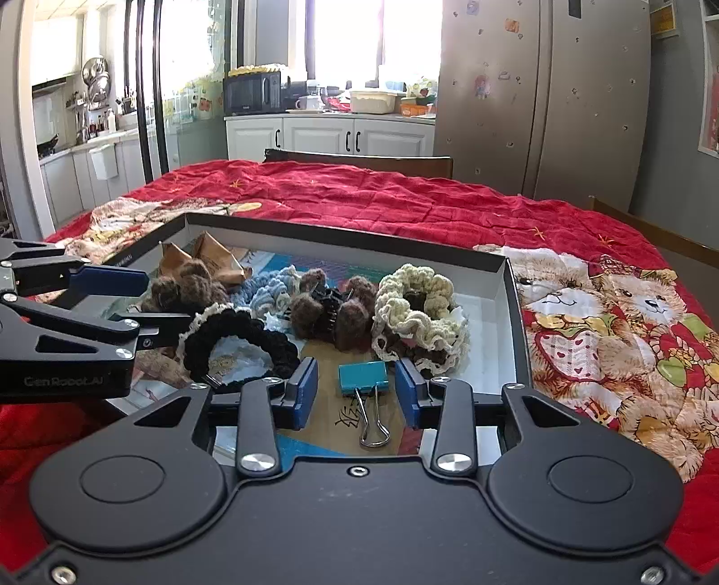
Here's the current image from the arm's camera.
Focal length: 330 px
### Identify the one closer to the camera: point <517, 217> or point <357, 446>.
Point <357, 446>.

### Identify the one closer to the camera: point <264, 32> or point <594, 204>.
Point <594, 204>.

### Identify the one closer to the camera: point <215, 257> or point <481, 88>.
Point <215, 257>.

